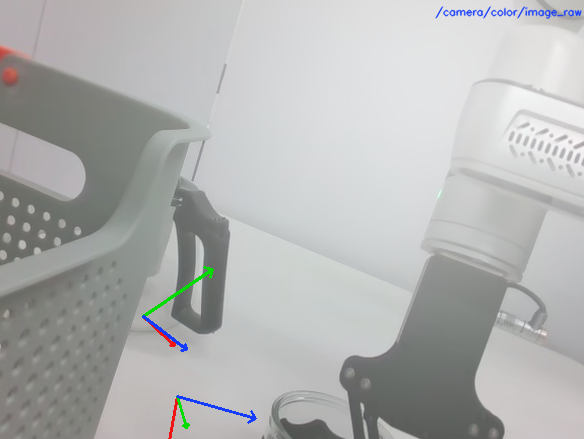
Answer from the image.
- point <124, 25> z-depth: 629 mm
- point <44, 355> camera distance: 203 mm
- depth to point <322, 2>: 838 mm
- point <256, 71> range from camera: 874 mm
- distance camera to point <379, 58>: 831 mm
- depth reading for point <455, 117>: 819 mm
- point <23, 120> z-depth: 320 mm
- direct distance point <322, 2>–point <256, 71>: 128 mm
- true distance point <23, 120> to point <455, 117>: 616 mm
